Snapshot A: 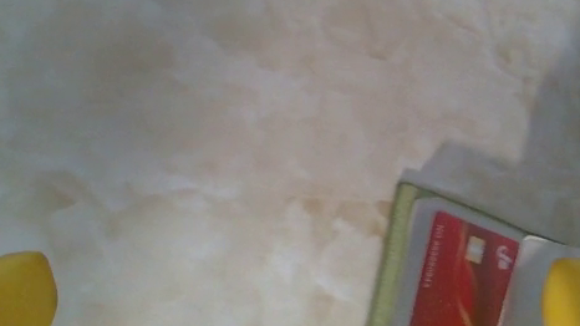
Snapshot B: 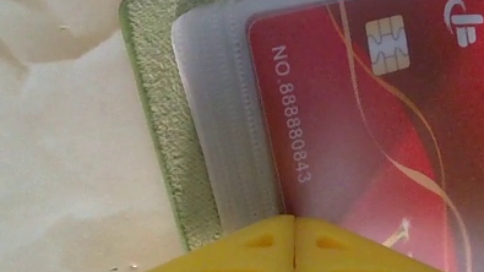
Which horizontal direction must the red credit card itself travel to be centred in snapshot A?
left

